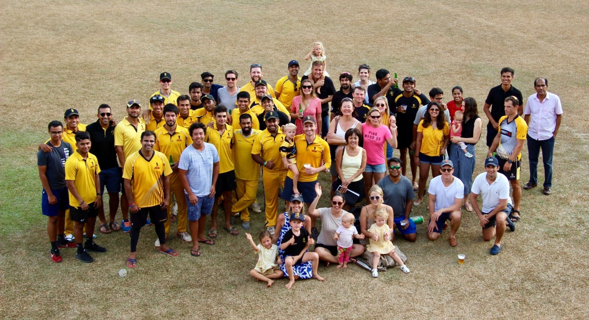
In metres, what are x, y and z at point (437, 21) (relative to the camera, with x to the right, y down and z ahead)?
(5.76, -5.58, 20.83)

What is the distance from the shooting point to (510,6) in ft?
73.8

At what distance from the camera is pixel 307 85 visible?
945cm

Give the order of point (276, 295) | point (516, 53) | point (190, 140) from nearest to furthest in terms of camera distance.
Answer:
1. point (276, 295)
2. point (190, 140)
3. point (516, 53)

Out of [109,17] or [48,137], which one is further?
[109,17]

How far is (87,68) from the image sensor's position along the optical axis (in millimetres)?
16219

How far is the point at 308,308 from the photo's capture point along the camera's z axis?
6520 millimetres

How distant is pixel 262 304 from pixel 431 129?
14.1 feet

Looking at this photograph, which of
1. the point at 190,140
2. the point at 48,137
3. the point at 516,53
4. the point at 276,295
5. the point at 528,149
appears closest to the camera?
the point at 276,295

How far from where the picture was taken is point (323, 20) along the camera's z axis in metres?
21.0

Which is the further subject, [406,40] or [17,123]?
[406,40]

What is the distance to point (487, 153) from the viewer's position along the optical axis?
38.1ft

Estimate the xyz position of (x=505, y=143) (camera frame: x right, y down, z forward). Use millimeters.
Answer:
(3599, -282, 8820)

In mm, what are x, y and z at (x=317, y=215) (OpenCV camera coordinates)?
(343, 848, 7855)

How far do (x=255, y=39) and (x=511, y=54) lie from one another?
9041mm

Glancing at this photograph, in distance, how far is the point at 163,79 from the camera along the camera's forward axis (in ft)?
31.6

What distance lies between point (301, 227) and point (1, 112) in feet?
32.8

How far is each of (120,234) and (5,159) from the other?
4392 mm

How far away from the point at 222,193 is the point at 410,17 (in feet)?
49.4

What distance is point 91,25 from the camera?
1944 centimetres

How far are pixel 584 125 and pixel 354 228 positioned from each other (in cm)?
839

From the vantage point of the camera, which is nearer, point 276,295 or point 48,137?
point 276,295

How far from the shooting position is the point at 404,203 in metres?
8.29
